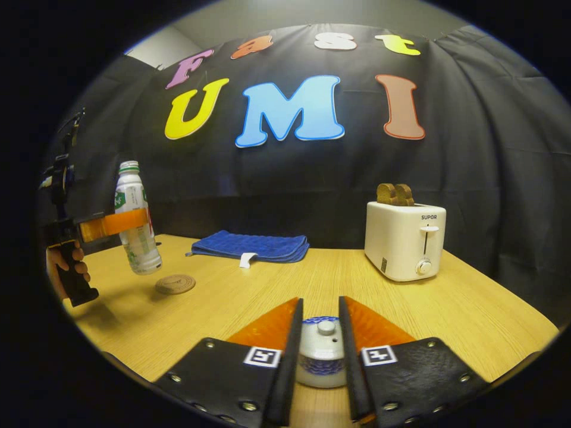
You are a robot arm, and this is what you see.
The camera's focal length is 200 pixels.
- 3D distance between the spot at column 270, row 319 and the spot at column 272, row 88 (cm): 74.5
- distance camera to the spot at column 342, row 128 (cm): 50.2
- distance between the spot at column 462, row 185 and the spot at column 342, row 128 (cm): 44.3
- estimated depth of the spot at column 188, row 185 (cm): 64.3
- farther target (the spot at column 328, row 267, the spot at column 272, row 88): spot at column 272, row 88
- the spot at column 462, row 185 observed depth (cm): 39.8
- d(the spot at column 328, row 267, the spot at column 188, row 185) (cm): 58.0
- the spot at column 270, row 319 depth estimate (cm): 10.0
